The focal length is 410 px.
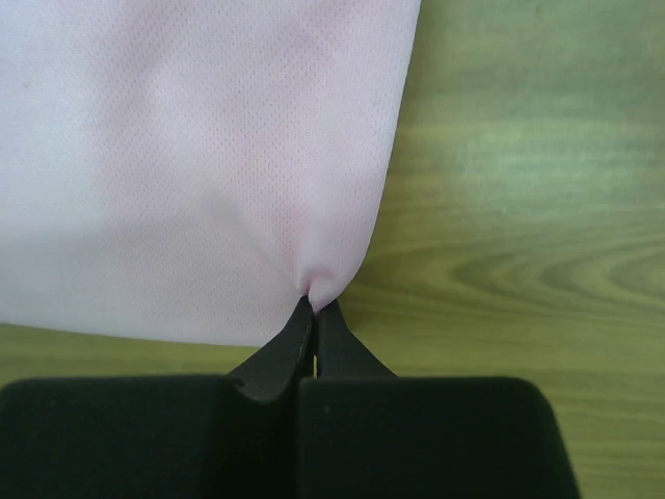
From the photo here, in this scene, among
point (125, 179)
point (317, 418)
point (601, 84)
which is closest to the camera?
point (317, 418)

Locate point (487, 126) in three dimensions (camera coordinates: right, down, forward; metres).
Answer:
(0.043, -0.035, 0.115)

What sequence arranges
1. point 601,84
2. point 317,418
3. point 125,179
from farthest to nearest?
1. point 125,179
2. point 601,84
3. point 317,418

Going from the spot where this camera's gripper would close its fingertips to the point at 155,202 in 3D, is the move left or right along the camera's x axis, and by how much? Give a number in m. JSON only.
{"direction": "left", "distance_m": 0.054}

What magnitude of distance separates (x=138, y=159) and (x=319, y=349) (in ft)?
0.28

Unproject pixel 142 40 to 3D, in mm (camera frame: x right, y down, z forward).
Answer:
(-53, -59, 113)

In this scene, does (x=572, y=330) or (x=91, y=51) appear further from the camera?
(x=572, y=330)

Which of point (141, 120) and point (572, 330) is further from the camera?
point (572, 330)

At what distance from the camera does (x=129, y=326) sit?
6.44 inches

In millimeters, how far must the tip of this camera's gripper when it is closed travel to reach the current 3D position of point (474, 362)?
63

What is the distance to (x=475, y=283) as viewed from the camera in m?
0.14

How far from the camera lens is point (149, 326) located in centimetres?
16.2

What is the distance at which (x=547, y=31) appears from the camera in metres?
0.10

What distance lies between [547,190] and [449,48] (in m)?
0.05

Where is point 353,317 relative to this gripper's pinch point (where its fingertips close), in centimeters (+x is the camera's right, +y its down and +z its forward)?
(1.2, 0.5, 0.4)

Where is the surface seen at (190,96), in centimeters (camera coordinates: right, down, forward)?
(-4.2, -4.6, 12.0)

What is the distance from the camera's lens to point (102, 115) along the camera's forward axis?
0.12m

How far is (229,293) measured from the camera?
150 mm

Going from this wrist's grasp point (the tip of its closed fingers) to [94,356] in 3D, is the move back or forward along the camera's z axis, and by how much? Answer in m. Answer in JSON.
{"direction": "forward", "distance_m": 0.028}

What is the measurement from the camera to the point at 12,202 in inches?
5.43

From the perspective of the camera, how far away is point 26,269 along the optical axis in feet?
0.50

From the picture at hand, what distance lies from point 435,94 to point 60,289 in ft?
0.50

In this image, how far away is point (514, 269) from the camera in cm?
13.5

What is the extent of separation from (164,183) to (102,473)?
0.11 m

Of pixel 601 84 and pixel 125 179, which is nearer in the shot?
pixel 601 84

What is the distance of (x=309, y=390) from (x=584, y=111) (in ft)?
0.37

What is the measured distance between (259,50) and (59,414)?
106 mm
